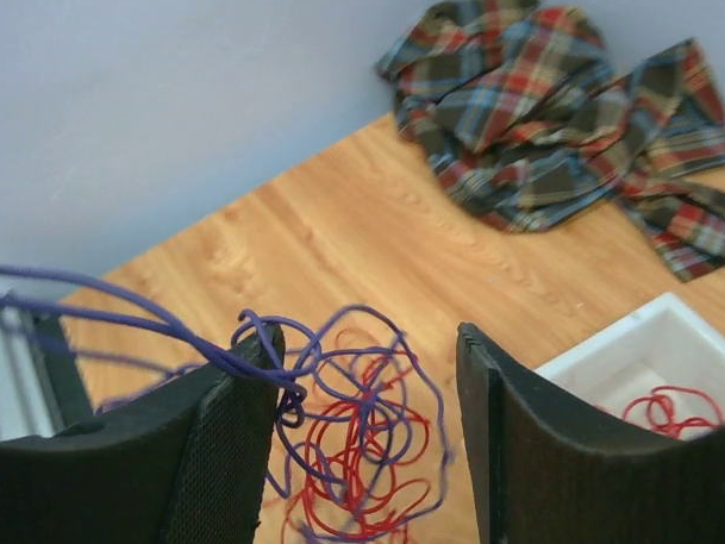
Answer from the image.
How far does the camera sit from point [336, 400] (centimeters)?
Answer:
Approximately 43.3 centimeters.
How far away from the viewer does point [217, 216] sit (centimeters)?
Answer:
I'd say 60.4 centimeters.
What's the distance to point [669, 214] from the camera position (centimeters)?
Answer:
About 47.0 centimeters.
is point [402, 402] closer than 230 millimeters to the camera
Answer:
Nope.
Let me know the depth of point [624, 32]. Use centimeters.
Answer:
About 59.8 centimeters from the camera.
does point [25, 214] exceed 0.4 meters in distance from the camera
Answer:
Yep.
